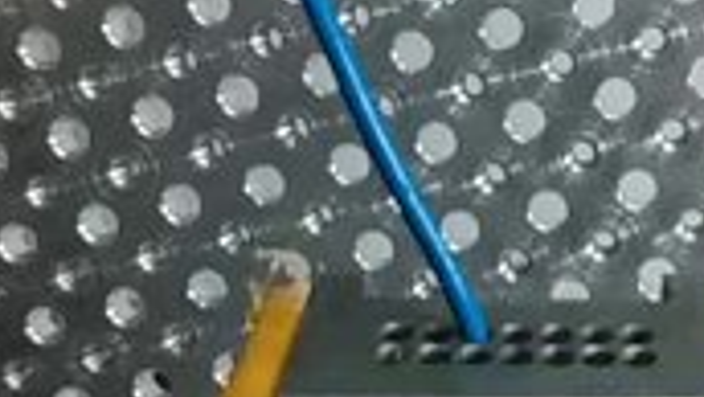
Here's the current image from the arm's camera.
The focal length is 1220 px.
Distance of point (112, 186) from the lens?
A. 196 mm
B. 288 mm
B.
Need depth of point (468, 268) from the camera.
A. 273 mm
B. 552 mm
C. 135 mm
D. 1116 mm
A.
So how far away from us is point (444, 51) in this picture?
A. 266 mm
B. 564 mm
A.
